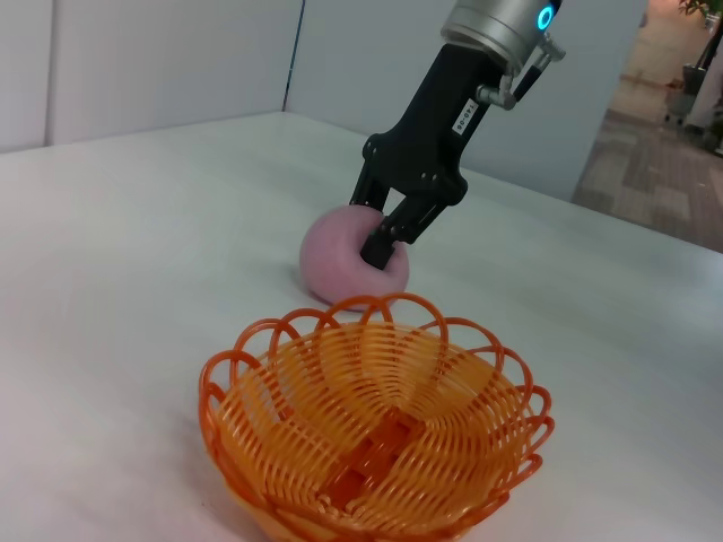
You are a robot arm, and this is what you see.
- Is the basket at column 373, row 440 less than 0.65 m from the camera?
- yep
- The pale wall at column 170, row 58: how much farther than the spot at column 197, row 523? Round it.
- 0.41 m
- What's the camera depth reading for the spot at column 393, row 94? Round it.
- 0.84 m
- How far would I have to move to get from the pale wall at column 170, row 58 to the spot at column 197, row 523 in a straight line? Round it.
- 0.52 m
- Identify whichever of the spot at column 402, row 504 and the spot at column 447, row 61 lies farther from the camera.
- the spot at column 447, row 61
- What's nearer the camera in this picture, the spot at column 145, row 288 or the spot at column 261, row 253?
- the spot at column 145, row 288
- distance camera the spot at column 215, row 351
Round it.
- 0.34 m
